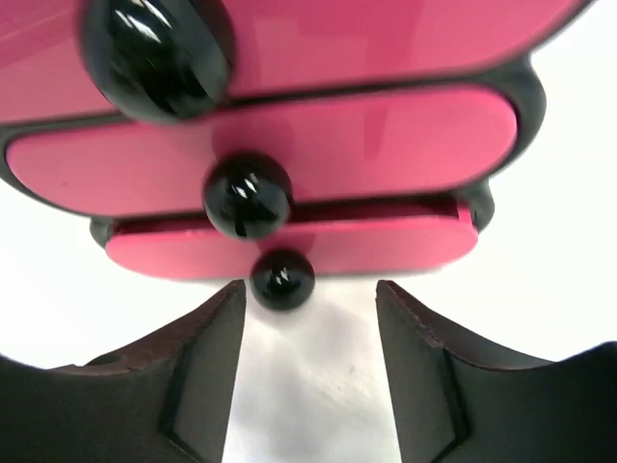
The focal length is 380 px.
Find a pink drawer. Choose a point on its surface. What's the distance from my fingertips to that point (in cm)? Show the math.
Where the fingertips would meet: pixel (308, 293), depth ≈ 14.9 cm
Pink drawer: pixel (422, 140), depth ≈ 12.0 cm
Ahead = object depth - fingertip depth = 12.0 - 14.9 = -2.9 cm
Right of the fingertips ≈ 3.7 cm
Down from the fingertips ≈ -5.3 cm
Total distance = √(ahead² + right² + down²) = √((-2.9)² + 3.7² + (-5.3)²) = 7.1 cm
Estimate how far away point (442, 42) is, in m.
0.09
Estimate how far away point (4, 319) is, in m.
0.23
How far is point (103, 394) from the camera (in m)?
0.05
